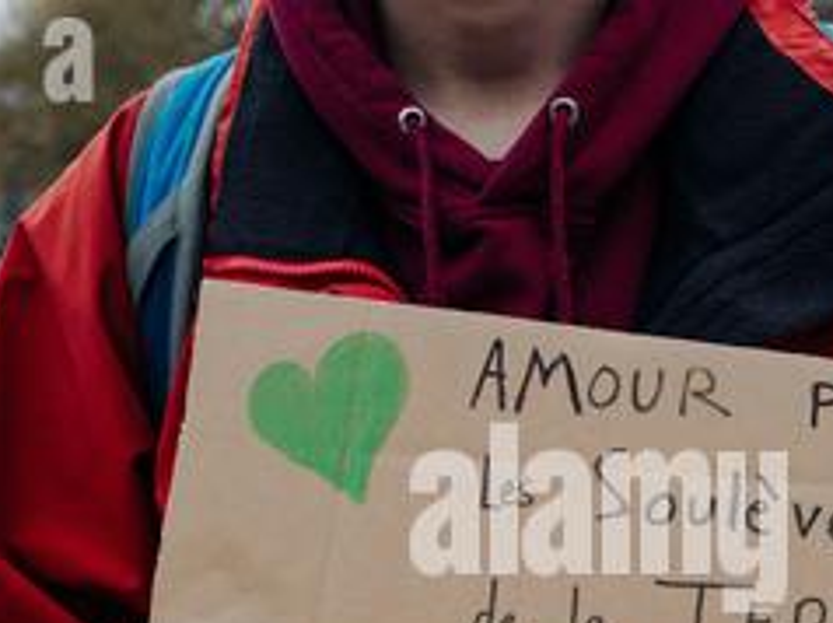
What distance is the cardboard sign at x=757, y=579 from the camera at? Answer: Somewhere near 1100 mm.
